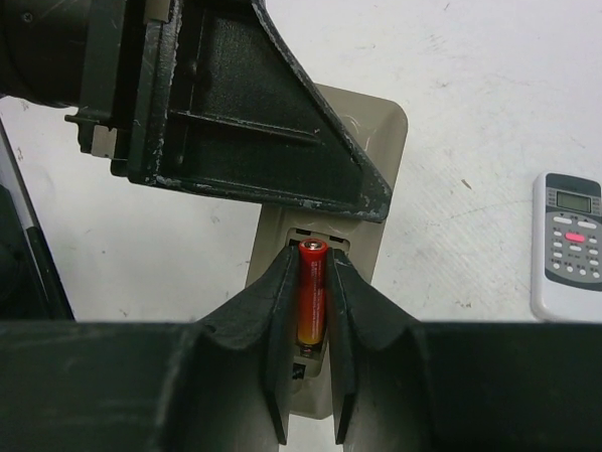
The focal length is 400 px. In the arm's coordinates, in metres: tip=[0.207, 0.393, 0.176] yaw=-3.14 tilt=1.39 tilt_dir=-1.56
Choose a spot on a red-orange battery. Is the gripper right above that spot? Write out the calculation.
Red-orange battery: at (311, 301)
Going straight down, the gripper lands at: (312, 258)
Error right in the picture ≈ 0.000 m
Error up in the picture ≈ -0.016 m
Picture right, in the arm's axes = (cos(yaw), sin(yaw)) = (cos(-3.14), sin(-3.14)) = (-1.000, -0.002)
Picture up, in the arm's axes = (-sin(yaw), cos(yaw)) = (0.002, -1.000)
Move = error right · picture right + error up · picture up = 0.000 · (-1.000, -0.002) + (-0.016) · (0.002, -1.000) = (0.000, 0.016) m
Goal = tip + move = (0.207, 0.393) + (0.000, 0.016) = (0.207, 0.409) m
Distance to move = √(0.000² + 0.016²) = 0.016 m
Lined up (within 0.02 m)? 0.016 < 0.02, so yes
